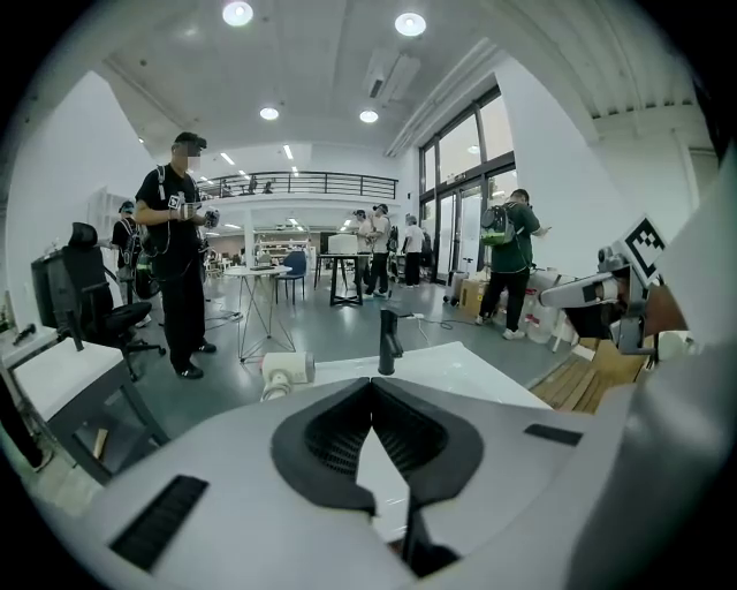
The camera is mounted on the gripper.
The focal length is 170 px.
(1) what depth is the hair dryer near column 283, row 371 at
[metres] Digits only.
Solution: 0.33
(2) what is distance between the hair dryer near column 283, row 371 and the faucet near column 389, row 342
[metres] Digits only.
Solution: 0.24
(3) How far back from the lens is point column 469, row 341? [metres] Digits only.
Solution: 1.52
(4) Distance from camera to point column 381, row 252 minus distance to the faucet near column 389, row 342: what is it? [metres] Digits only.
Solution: 2.35
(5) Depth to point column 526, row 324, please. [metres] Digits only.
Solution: 1.53
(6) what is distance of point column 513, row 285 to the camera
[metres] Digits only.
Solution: 1.49
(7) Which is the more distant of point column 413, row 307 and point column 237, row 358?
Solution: point column 413, row 307
